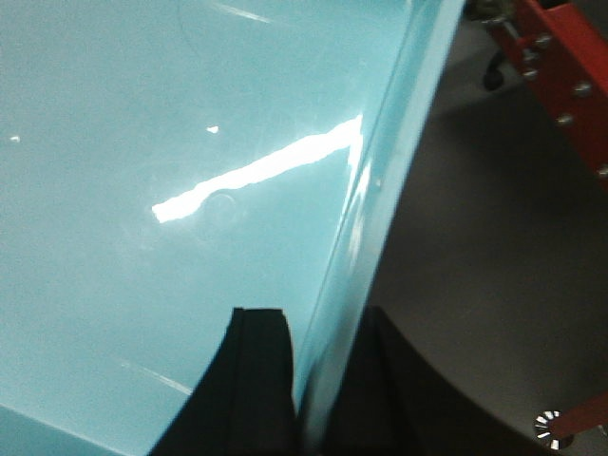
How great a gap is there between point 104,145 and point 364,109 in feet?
0.354

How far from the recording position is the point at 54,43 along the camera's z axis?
0.203 m

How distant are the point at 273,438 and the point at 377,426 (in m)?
0.017

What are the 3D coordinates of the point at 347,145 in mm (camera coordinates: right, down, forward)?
(18, -27, 188)

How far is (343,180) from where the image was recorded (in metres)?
0.187

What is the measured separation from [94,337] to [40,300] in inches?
1.10

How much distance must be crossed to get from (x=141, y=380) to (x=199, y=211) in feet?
0.240

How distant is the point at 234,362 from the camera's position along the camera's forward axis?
0.289 ft

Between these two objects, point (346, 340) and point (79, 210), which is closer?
point (346, 340)

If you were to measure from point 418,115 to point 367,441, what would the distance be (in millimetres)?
75

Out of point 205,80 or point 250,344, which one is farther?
point 205,80

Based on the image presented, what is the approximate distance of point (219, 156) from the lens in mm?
191

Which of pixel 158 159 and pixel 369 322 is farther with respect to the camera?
pixel 158 159

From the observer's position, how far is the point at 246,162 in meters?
0.191

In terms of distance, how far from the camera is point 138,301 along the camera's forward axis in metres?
0.192

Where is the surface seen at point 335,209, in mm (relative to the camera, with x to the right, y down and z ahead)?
(13, -1, 187)

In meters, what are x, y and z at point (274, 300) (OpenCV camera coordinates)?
(-0.012, 0.036, 0.190)

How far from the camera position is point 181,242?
19.1cm

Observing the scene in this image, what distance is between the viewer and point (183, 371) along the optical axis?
0.192 meters

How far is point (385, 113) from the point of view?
16.9 centimetres

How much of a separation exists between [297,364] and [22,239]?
5.07 inches
